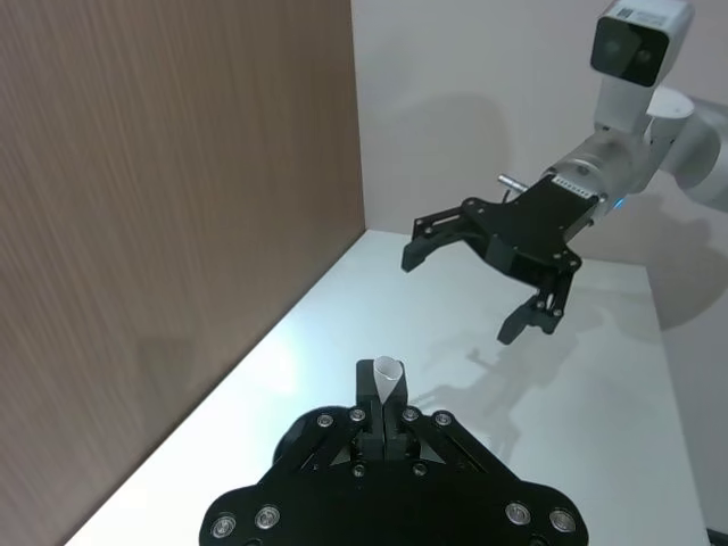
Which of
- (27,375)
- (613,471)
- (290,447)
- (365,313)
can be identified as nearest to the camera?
(290,447)

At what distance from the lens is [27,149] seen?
1.000ft

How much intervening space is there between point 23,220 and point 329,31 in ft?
1.69

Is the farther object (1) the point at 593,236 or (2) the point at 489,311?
(1) the point at 593,236

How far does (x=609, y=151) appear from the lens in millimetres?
345

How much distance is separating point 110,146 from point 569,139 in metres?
0.64

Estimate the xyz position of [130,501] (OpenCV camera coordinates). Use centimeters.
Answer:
(-22.1, 21.5, 42.1)

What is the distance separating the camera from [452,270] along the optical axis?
0.80 metres

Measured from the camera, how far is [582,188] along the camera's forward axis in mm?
332

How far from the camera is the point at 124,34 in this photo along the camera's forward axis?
0.36 metres

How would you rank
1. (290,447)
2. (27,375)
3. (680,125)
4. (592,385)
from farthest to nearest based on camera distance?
(592,385) > (680,125) > (27,375) > (290,447)

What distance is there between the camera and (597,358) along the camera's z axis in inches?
23.35

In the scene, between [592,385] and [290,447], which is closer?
[290,447]

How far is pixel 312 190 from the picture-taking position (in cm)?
70.0

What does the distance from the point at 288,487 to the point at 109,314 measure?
338 mm

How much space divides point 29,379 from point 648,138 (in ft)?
1.72

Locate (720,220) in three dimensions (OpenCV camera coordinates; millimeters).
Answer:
(558, -86, 691)

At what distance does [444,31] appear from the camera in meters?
0.68

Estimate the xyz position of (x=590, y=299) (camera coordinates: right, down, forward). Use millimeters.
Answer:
(370, 40, 723)

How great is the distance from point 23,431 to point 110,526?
0.13 metres

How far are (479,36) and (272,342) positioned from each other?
54.3cm

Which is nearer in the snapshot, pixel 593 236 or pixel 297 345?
pixel 297 345

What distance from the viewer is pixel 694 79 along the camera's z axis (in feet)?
1.96
